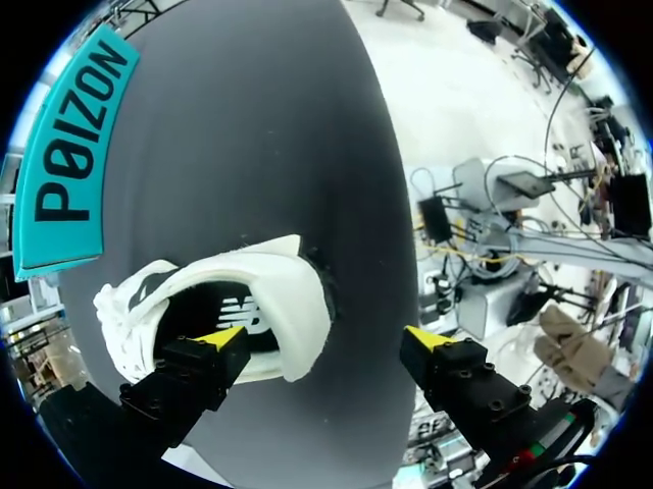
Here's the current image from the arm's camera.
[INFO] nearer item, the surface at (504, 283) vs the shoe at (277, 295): the shoe at (277, 295)
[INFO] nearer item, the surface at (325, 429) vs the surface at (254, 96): the surface at (254, 96)
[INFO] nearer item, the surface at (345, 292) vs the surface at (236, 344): the surface at (236, 344)
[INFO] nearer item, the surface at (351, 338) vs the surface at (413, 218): the surface at (351, 338)
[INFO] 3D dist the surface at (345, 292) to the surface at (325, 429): 19.6 cm
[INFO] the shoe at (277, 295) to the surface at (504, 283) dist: 100.6 cm
